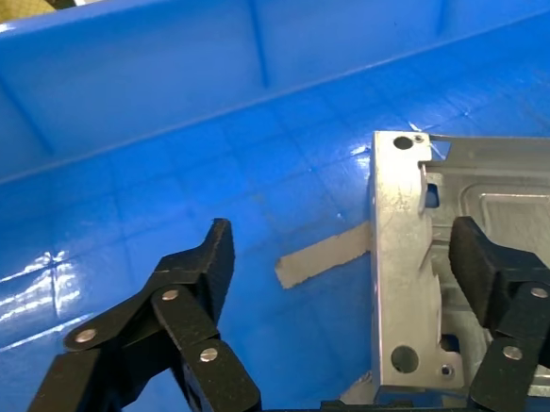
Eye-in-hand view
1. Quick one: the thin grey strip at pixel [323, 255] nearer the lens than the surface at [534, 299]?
no
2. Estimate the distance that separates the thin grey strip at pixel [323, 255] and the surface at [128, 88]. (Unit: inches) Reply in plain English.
In the real scene, the thin grey strip at pixel [323, 255] and the surface at [128, 88] are separated by 6.5 in, point to point.
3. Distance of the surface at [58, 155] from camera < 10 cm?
no
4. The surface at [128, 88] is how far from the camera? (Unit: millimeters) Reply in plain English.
The surface at [128, 88] has a depth from the camera of 273 mm.
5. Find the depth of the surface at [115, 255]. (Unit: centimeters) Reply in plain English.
The camera sees the surface at [115, 255] at a depth of 24.4 cm.
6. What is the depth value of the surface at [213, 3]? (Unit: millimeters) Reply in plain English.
The surface at [213, 3] appears at a camera distance of 252 mm.
